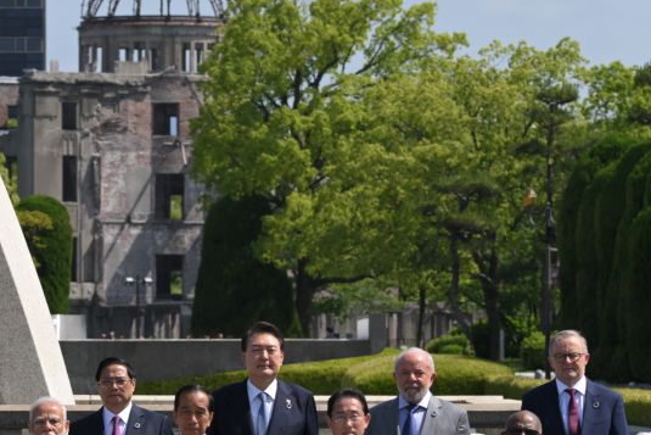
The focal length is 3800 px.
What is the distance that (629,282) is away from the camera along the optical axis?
2700 inches

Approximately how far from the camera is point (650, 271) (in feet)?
223

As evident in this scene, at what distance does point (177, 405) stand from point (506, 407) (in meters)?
13.1

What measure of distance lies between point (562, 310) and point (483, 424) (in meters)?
50.5

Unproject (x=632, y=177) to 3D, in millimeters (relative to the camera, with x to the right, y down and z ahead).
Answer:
(5854, -765, 72702)

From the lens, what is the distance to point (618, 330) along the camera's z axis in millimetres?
70998

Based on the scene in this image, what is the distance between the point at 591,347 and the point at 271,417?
56.6m

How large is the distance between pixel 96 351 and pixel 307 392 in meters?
54.6

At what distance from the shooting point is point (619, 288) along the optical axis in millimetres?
71080

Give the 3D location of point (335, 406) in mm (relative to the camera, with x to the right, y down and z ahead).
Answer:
(44, 855, 17209)

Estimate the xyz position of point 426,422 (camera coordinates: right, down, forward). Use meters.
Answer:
(0.49, 0.99, 18.44)

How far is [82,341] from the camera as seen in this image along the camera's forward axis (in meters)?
73.7

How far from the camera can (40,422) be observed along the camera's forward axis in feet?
55.5

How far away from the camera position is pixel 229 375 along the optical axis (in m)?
71.5

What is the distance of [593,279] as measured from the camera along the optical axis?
252ft

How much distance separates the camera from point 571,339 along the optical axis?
59.2ft
